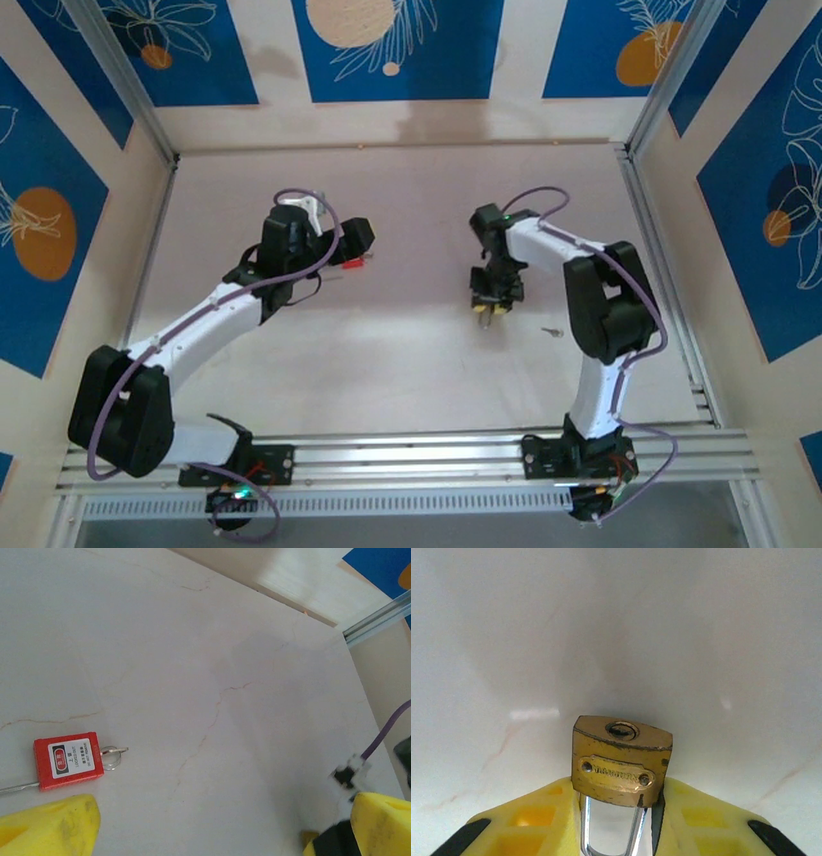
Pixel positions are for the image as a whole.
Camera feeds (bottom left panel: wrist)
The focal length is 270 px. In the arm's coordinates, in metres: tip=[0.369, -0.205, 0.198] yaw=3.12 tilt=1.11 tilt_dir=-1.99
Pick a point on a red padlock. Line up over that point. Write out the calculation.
Red padlock: at (69, 761)
Spot straight below the gripper: (89, 838)
Error right in the image: about -0.032 m
Error up in the image: about 0.052 m
Image right, in the arm's axes = (cos(yaw), sin(yaw)) = (cos(3.12), sin(3.12)) = (-1.000, 0.022)
Image up, in the arm's axes = (-sin(yaw), cos(yaw)) = (-0.022, -1.000)
Move = error right * image right + error up * image up = -0.032 * (-1.000, 0.022) + 0.052 * (-0.022, -1.000) = (0.031, -0.053) m
Target = tip + move = (0.369, -0.205) + (0.031, -0.053) = (0.400, -0.258) m
Distance to move = sqrt(0.031^2 + (-0.053)^2) = 0.061 m
Lined up before the move (within 0.02 m)? 0.061 >= 0.02, so no
